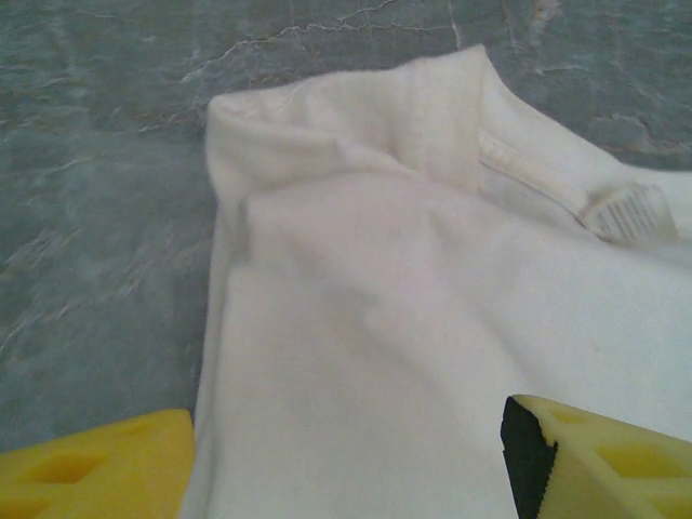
From the camera, how far is the surface at [470, 67]? -> 0.156 metres or so.
In this photo, does the cream t-shirt at pixel [411, 324] lie less than 0.084 metres from the point the shot was taken from? Answer yes or no. -> no
Let me know whether the surface at [95, 471] is farther from the camera than 0.05 metres. Answer yes or no. -> yes
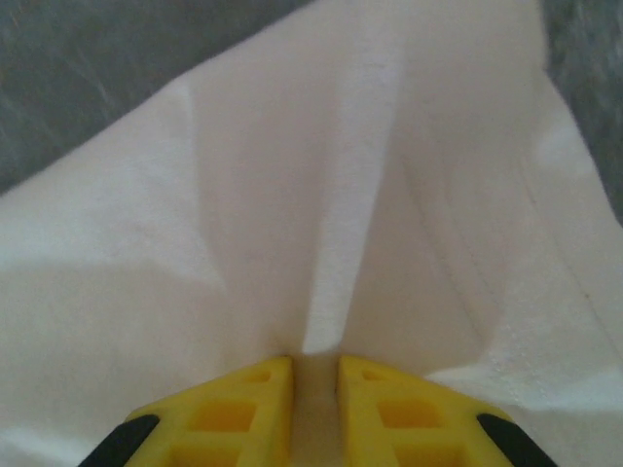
From the camera, how far is the cream cloth at pixel [292, 195]? -> 0.087 metres or so.
In this photo, does the surface at [46, 259] lie less than 0.07 metres from the point the shot was taken from? Answer yes or no. -> no
Let me know whether the surface at [313, 36] is farther from the camera than 0.06 metres. Answer yes or no. -> yes
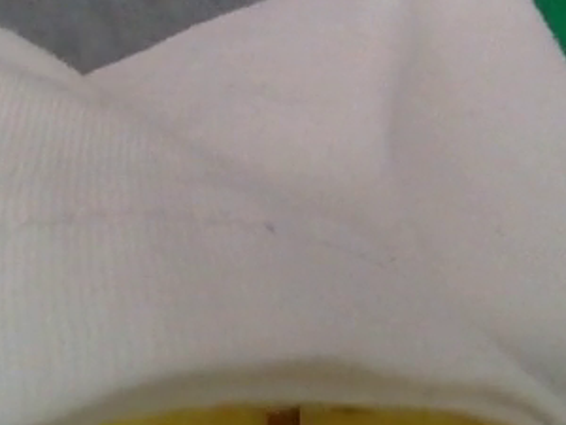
From the camera, how far is the surface at [265, 380]? -> 0.075 metres or so.
In this photo, does the surface at [127, 274] lie less than 0.1 metres from the point the shot was taken from? Answer yes or no. -> yes
Let me know whether the surface at [248, 367] is farther from the camera than 0.1 metres. Answer yes or no. -> no
